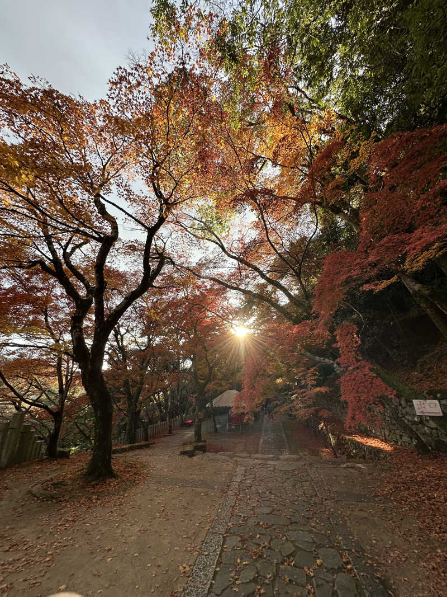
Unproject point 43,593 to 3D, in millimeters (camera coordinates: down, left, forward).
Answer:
(3634, 2213, 2654)

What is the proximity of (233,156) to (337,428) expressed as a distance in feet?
50.3

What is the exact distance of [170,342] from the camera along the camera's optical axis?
1561 centimetres

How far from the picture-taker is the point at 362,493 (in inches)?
197

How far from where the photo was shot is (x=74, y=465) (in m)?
7.30

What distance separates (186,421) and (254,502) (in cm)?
1864

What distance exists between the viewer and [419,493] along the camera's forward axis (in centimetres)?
473

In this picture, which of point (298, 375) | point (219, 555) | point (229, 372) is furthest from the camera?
point (229, 372)

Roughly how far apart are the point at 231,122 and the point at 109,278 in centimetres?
879

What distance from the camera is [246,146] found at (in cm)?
947

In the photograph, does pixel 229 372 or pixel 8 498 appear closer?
pixel 8 498

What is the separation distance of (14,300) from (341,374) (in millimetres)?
13341

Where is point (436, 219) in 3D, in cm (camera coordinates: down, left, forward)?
(-211, -572, 578)

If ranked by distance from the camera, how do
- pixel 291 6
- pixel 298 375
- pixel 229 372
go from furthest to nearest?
1. pixel 229 372
2. pixel 298 375
3. pixel 291 6

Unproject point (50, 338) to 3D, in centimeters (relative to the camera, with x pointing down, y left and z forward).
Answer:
(165, 713, 885)

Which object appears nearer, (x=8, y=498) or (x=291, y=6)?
(x=8, y=498)

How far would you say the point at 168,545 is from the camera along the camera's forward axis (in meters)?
3.59

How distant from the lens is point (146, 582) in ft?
9.48

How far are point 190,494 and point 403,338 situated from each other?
12889 millimetres

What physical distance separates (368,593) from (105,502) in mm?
5079

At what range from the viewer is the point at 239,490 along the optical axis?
18.0 feet

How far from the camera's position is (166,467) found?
723 centimetres

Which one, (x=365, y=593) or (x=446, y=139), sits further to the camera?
(x=446, y=139)
